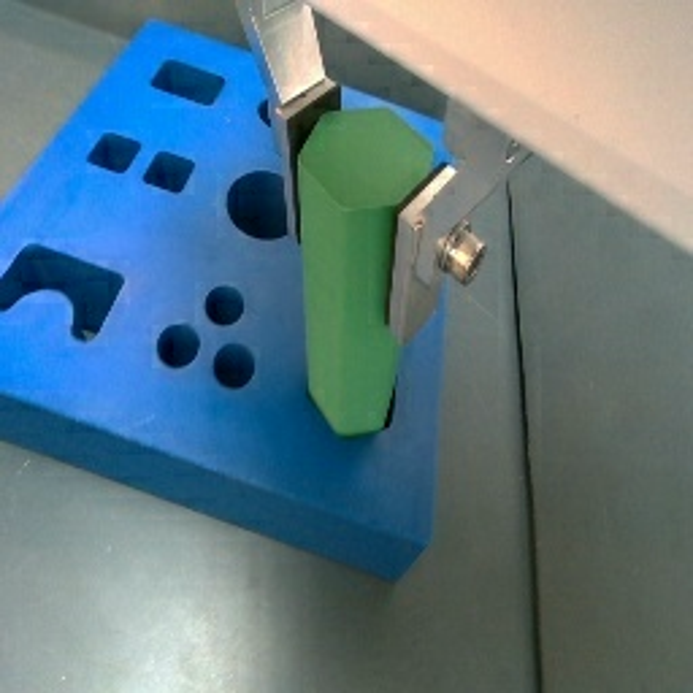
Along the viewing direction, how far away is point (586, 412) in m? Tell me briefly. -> 0.234 metres, roughly.
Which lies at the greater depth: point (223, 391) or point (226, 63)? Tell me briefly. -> Point (226, 63) is farther.
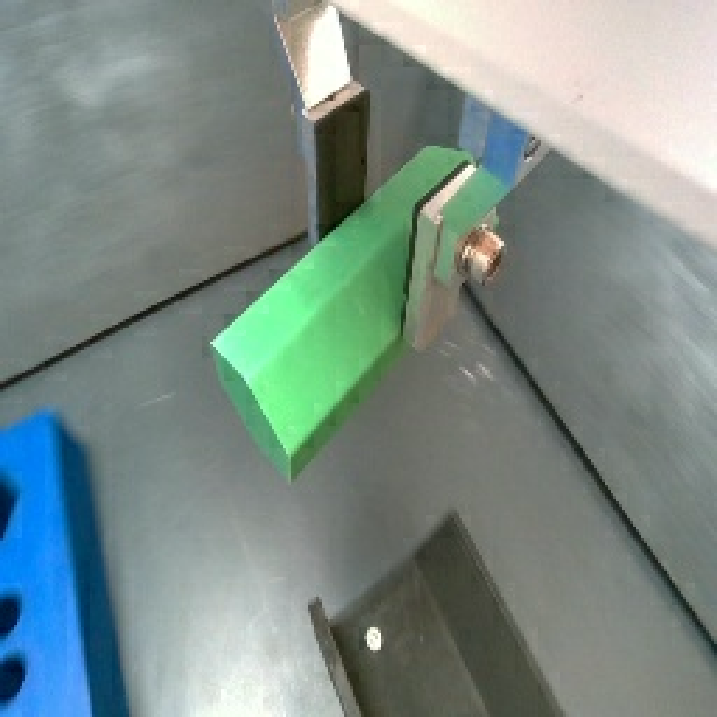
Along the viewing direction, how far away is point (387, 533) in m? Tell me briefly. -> 0.318 metres, roughly.
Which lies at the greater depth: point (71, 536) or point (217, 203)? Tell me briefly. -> Point (217, 203) is farther.
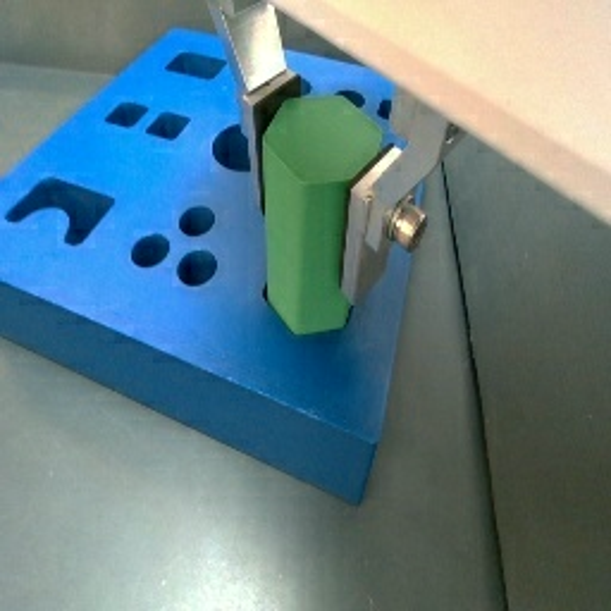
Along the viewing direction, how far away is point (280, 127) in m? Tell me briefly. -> 0.127 metres, roughly.
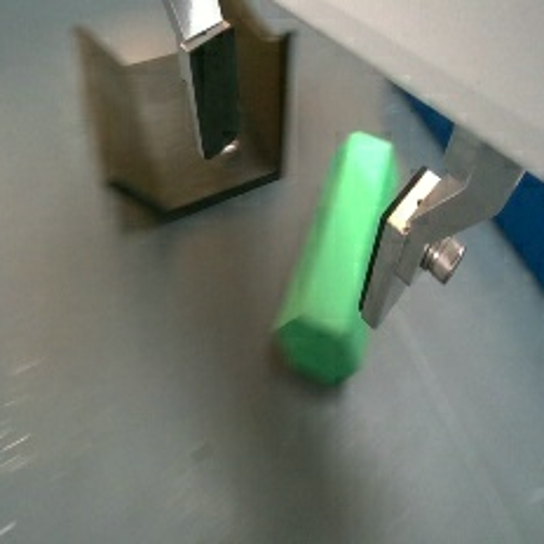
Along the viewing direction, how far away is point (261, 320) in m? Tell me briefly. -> 0.197 metres, roughly.
